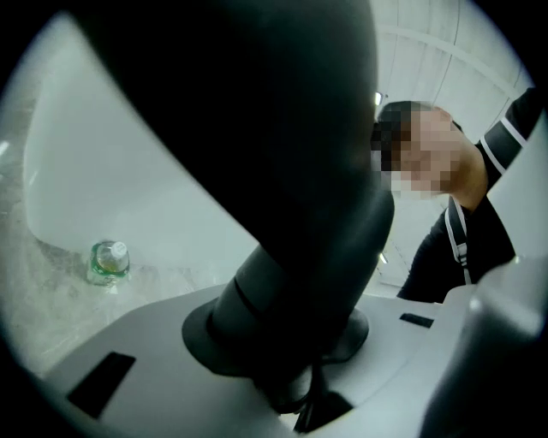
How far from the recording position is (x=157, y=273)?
1.200 feet

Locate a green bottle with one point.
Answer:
(108, 262)
